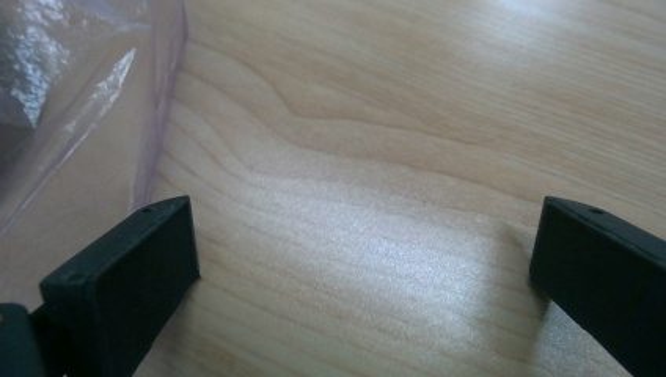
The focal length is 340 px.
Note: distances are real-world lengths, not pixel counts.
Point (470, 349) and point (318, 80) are 0.10 meters apart.
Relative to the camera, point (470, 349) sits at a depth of 0.09 meters.
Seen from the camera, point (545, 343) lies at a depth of 0.09 meters.
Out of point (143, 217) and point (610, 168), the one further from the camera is point (610, 168).
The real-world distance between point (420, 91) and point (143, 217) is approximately 0.10 meters.
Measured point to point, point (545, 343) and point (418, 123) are 0.08 meters apart.
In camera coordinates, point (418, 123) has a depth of 0.12 meters.
